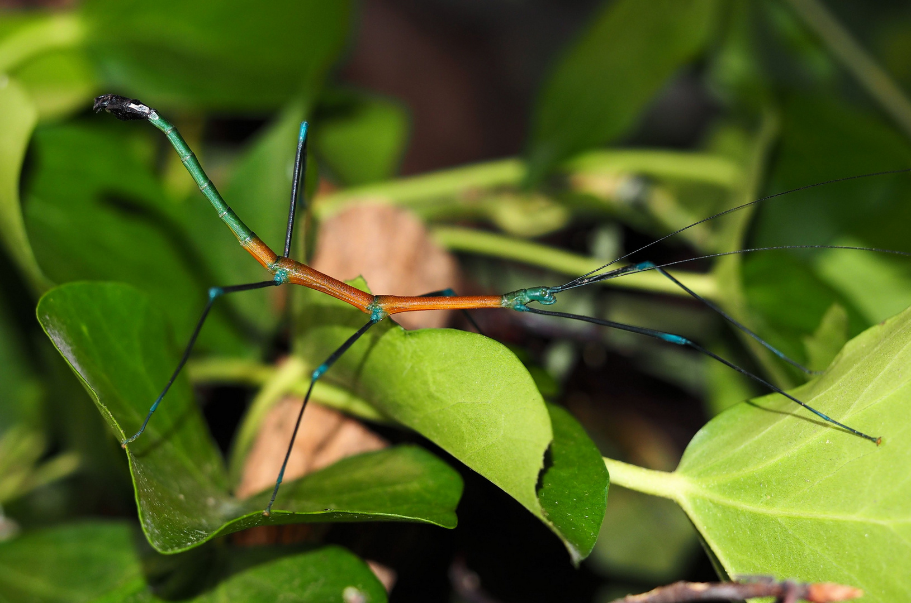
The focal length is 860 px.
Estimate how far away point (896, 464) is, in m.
0.082
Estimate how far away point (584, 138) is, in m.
0.150
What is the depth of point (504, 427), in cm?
8.1
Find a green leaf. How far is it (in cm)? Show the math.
Position in the image: (186, 446)
Endpoints: (37, 312), (449, 526)
Span in the image = √((449 - 37)² + (526 - 312)²) = 464 px
Actual span ≈ 5.2 cm
Distance from the camera = focal length × actual span / span in the image = 860 × 5.2 / 464 = 9.6 cm
